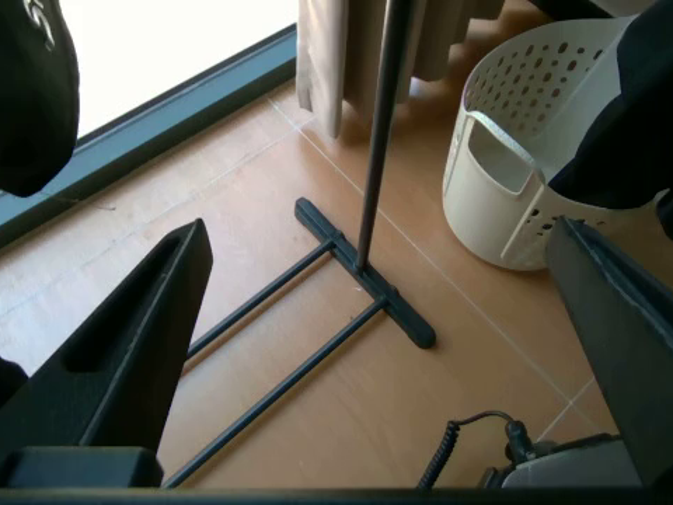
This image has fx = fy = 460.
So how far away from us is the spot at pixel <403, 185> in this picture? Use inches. 42.6 inches.
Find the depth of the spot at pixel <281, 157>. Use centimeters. 111.1 centimeters.
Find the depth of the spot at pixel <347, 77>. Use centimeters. 103.2 centimeters.
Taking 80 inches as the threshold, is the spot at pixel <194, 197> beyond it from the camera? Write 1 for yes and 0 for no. 0
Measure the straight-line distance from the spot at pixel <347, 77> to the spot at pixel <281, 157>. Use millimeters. 241 millimeters.
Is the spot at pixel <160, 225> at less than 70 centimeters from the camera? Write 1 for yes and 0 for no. 0
